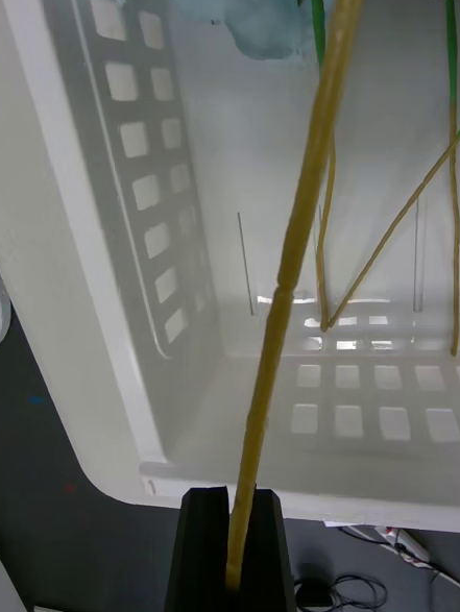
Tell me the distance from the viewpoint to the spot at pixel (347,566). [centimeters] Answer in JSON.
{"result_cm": 40.3}
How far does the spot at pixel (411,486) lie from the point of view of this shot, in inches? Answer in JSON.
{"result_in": 7.7}
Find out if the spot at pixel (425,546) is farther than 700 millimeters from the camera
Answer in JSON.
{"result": false}
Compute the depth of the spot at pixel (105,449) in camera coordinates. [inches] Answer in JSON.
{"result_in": 16.5}
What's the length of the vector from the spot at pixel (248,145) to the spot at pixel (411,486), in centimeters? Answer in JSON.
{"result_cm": 20.5}
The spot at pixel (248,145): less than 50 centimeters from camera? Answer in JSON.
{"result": true}
